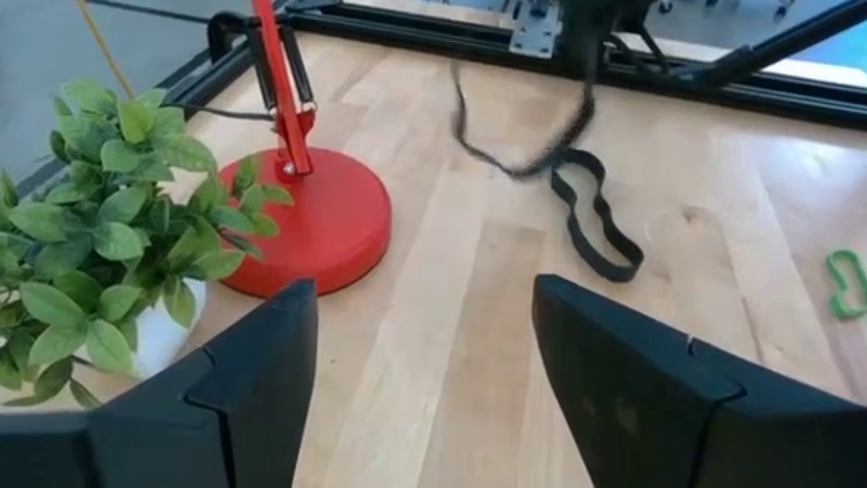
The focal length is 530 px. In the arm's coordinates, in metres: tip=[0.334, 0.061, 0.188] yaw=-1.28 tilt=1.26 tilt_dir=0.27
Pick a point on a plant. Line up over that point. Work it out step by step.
Plant: at (64, 261)
Going straight down, the gripper lands: below the image
Gap right in the image ≈ -0.133 m
Gap up in the image ≈ 0.078 m
Image right, in the arm's axes = (cos(yaw), sin(yaw)) = (cos(-1.28), sin(-1.28)) = (0.287, -0.958)
Image up, in the arm's axes = (-sin(yaw), cos(yaw)) = (0.958, 0.287)
Move = gap right × image right + gap up × image up = -0.133 × (0.287, -0.958) + 0.078 × (0.958, 0.287) = (0.037, 0.150) m
Goal = tip + move = (0.334, 0.061) + (0.037, 0.150) = (0.371, 0.211) m
Length of the move = √(0.037² + 0.150²) = 0.154 m
Lined up already (within 0.02 m)? 0.154 ≥ 0.02, so no
